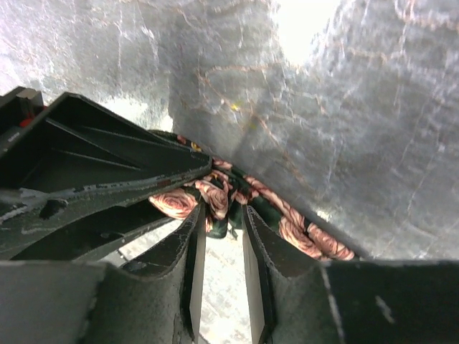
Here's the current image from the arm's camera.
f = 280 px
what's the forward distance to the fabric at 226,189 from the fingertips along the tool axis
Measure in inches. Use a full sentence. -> In the gripper's forward direction, the gap from the tips to the fabric at 226,189 measures 0.3 inches.
